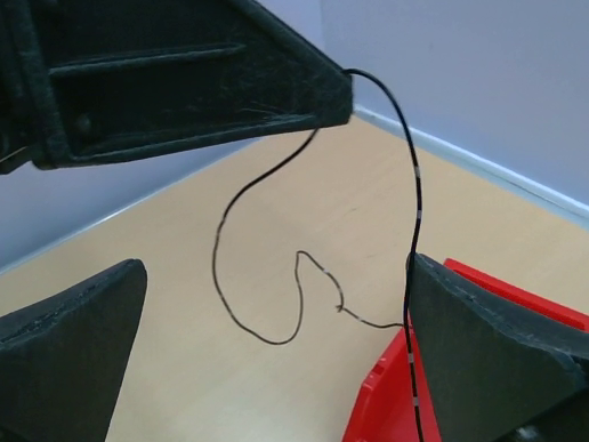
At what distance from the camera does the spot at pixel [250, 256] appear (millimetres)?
517
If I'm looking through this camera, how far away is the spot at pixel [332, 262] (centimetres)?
49.8
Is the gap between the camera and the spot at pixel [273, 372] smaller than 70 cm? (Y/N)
Y
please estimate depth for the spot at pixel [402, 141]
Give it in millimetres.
653
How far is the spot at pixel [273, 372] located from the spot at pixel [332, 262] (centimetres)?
14.2
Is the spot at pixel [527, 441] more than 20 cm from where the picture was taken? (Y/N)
N
